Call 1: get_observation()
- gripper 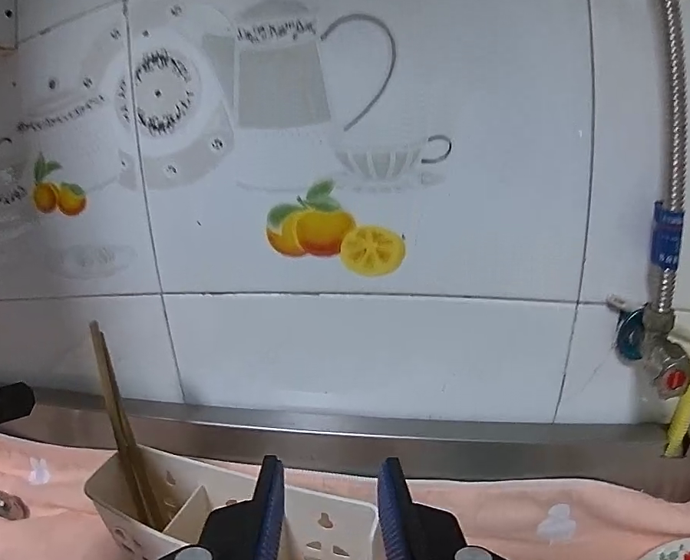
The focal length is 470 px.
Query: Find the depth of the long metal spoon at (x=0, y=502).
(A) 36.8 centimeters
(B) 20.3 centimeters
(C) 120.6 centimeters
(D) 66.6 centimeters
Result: (A) 36.8 centimeters
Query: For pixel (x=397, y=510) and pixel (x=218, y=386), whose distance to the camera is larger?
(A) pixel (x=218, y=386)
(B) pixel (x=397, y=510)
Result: (A) pixel (x=218, y=386)
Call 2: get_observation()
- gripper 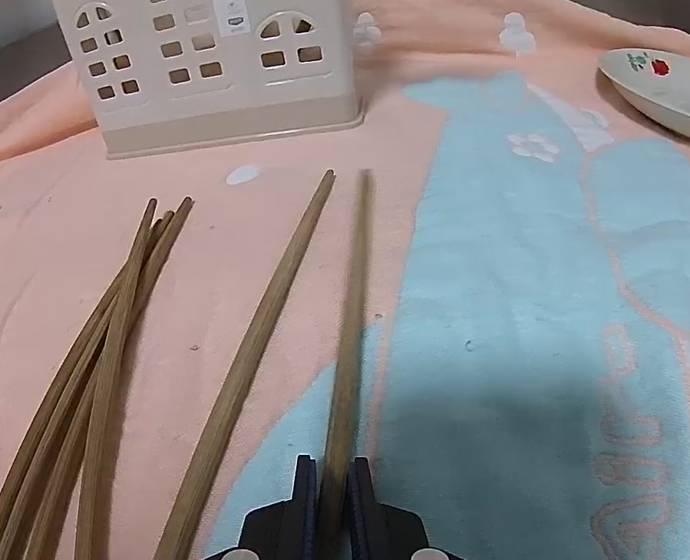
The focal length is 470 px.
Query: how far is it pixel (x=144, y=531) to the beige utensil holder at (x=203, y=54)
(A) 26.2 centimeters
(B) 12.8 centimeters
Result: (A) 26.2 centimeters
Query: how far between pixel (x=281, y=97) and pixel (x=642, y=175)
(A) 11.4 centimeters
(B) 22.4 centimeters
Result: (B) 22.4 centimeters
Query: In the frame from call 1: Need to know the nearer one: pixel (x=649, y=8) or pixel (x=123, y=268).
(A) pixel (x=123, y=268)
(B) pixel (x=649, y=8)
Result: (B) pixel (x=649, y=8)
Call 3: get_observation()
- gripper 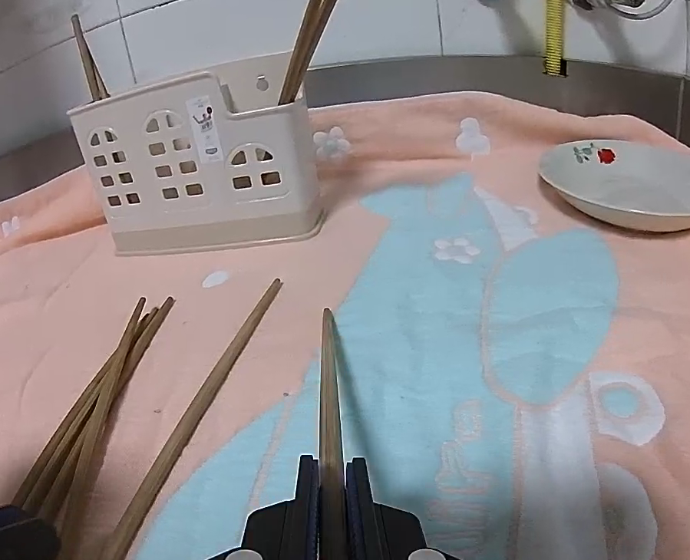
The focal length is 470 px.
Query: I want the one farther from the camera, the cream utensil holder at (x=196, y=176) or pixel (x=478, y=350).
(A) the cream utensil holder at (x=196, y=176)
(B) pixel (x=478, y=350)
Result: (A) the cream utensil holder at (x=196, y=176)
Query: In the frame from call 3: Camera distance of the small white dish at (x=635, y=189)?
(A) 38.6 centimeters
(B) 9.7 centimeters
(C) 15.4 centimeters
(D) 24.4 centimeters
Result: (A) 38.6 centimeters
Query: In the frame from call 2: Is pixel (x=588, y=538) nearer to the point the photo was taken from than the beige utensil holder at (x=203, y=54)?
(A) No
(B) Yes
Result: (B) Yes
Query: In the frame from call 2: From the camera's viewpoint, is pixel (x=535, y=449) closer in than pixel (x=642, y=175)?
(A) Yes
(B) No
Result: (A) Yes
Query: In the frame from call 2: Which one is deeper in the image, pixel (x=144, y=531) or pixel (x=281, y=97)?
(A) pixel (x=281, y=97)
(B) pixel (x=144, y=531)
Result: (A) pixel (x=281, y=97)
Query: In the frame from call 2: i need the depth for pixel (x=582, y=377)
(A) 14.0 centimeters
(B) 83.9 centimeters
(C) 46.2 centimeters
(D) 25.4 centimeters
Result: (A) 14.0 centimeters
